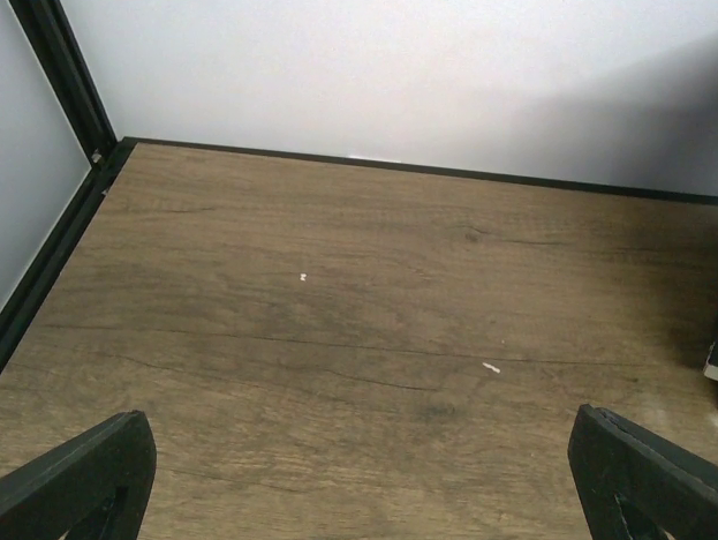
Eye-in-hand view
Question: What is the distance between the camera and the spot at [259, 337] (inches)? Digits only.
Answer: 14.8

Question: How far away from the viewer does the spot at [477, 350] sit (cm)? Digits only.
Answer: 38.4

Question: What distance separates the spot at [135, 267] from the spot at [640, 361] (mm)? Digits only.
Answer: 457

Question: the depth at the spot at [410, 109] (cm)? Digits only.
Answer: 49.2

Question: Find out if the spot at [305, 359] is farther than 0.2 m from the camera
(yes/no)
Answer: Yes

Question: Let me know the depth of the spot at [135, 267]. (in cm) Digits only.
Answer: 41.0

